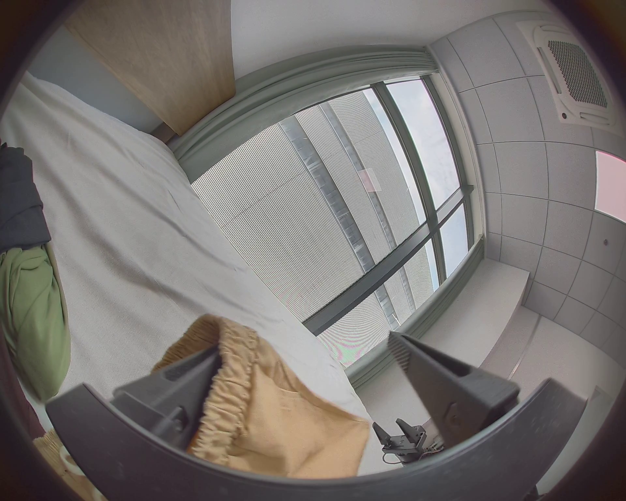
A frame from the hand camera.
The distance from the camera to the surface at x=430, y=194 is 1424 mm.
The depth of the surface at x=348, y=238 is 1263 mm.
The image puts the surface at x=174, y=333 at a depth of 214 mm.
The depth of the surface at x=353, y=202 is 1199 mm.
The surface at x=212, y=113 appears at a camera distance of 643 mm.
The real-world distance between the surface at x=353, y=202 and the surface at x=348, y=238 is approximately 271 mm.
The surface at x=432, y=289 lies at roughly 1718 mm from the camera.
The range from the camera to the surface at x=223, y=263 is 601 mm.
